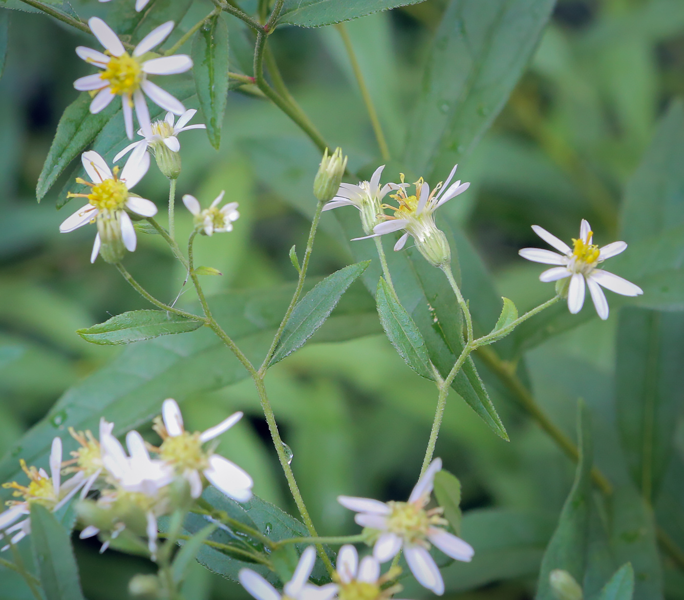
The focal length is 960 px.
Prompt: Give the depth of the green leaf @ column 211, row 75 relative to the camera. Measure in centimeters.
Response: 13.9 centimeters

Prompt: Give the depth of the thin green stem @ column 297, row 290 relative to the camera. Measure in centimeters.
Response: 13.9 centimeters

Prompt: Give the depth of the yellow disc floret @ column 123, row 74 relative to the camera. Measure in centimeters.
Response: 13.7 centimeters

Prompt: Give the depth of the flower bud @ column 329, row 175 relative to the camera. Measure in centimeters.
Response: 13.9 centimeters

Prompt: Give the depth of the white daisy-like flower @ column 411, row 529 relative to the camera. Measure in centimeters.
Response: 12.5 centimeters

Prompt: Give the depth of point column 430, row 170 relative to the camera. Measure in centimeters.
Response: 19.1 centimeters

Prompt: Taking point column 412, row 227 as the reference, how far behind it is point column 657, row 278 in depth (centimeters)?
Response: 3.2 centimeters

